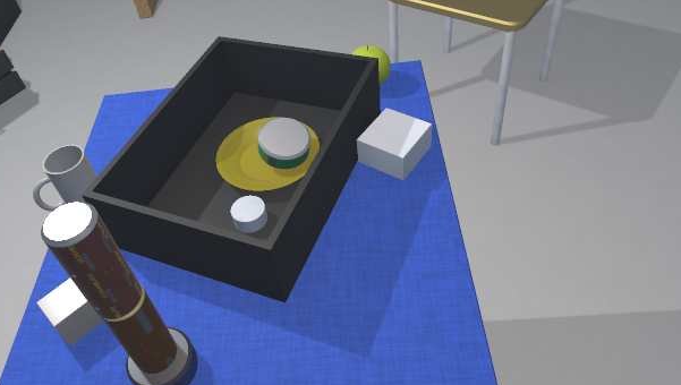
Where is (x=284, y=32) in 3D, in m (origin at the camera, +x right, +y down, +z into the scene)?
(-0.244, -0.704, 2.548)

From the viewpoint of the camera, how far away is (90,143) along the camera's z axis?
1.053m

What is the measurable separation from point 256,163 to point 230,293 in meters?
0.248

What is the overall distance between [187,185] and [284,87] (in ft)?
0.836

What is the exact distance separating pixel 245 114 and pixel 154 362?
51.8cm

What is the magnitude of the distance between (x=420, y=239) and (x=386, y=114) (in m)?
0.224

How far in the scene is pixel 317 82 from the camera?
3.332 feet

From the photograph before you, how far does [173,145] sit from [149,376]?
404 millimetres

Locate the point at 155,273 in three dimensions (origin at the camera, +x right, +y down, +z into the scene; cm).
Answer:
(-27.1, 11.9, 84.3)

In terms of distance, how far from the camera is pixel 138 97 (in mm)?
1133

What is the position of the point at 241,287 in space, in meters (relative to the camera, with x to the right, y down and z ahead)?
(-0.138, 0.131, 0.810)

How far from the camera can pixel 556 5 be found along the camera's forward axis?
194.4 centimetres

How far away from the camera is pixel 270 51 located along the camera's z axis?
1.003 m

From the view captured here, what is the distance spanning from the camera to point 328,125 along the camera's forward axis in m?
1.025

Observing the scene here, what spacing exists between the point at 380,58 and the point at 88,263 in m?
0.667

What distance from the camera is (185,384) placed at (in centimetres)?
71.3

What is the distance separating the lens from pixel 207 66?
1.005m

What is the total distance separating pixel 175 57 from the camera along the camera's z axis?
2.500 m
